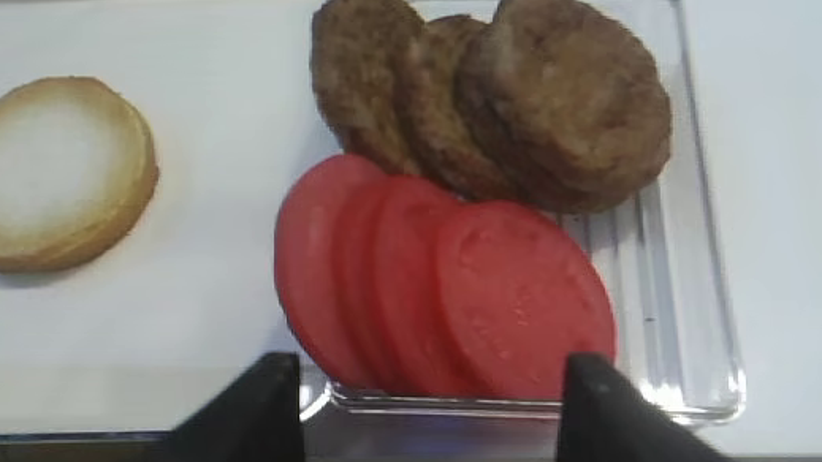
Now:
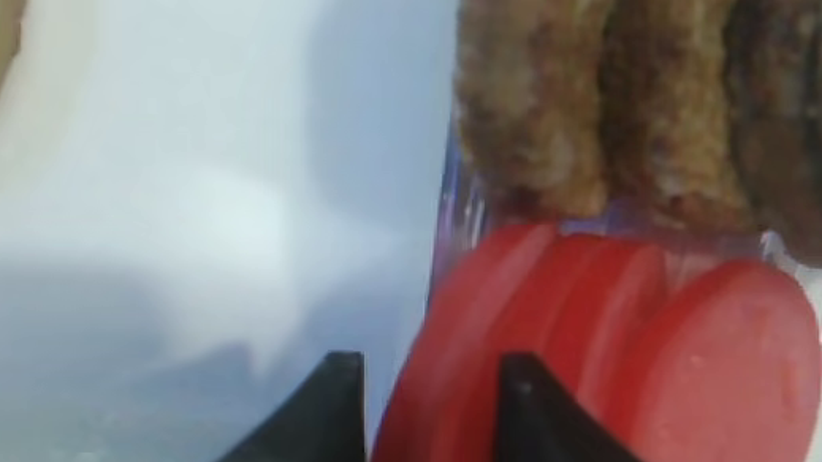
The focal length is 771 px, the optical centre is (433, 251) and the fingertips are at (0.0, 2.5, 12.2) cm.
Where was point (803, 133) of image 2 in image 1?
[487, 110]
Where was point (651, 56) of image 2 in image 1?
[407, 90]
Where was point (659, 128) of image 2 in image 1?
[418, 114]
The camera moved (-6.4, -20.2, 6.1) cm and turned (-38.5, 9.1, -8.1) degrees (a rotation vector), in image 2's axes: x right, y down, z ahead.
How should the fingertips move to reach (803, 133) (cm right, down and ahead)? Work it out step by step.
Same point in image 1: (487, 110)
Lens distortion: small
Corrected for the turn = (487, 110) rotated by (38.5, -9.1, 8.1) degrees = (434, -624)
Parallax in y = -624 - 133 = -757 px
Pixels from centre = -624 - 251 = -875 px
Depth = (focal length · move down - pixels from centre · move ahead) / parallax = (771 · (-20.2) - (-875) · 6.1) / (-757) = (-15574.2 - (-5337.5)) / (-757) = -10236.7 / (-757) = 13.5 cm
Right of the camera = (x - centre x) · depth / focal length = (803 - 433) · 13.5 / 771 = 6.5 cm
Down from the camera = (y - centre y) · depth / focal length = (133 - 251) · 13.5 / 771 = -2.1 cm
Offset = (right, down, depth) - fingertips = (6.5, -2.1, 13.5) - (0.0, 2.5, 12.2) = (6.5, -4.6, 1.3) cm
Is that point where the fingertips would close? no
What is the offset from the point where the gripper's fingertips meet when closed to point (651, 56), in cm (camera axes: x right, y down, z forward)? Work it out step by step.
Same point in image 1: (407, 90)
Lens distortion: small
Corrected for the turn = (407, 90) rotated by (38.5, -9.1, 8.1) degrees = (317, -707)
Parallax in y = -707 - 56 = -763 px
Pixels from centre = -707 - 251 = -958 px
Depth = (focal length · move down - pixels from centre · move ahead) / parallax = (771 · (-20.2) - (-958) · 6.1) / (-763) = (-15574.2 - (-5843.8)) / (-763) = -9730.4 / (-763) = 12.8 cm
Right of the camera = (x - centre x) · depth / focal length = (651 - 433) · 12.8 / 771 = 3.6 cm
Down from the camera = (y - centre y) · depth / focal length = (56 - 251) · 12.8 / 771 = -3.2 cm
Offset = (right, down, depth) - fingertips = (3.6, -3.2, 12.8) - (0.0, 2.5, 12.2) = (3.6, -5.7, 0.6) cm
Is that point where the fingertips would close? no
